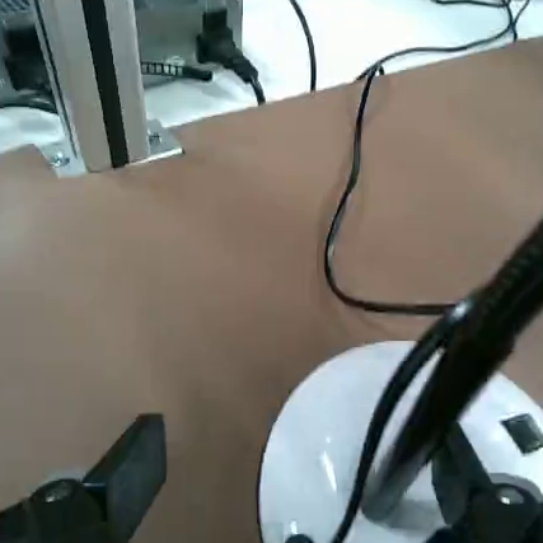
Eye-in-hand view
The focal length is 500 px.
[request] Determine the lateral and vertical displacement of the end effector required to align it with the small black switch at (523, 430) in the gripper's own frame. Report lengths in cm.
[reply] 9.4 cm right, 2.9 cm down
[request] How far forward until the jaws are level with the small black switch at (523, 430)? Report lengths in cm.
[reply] around 5.8 cm
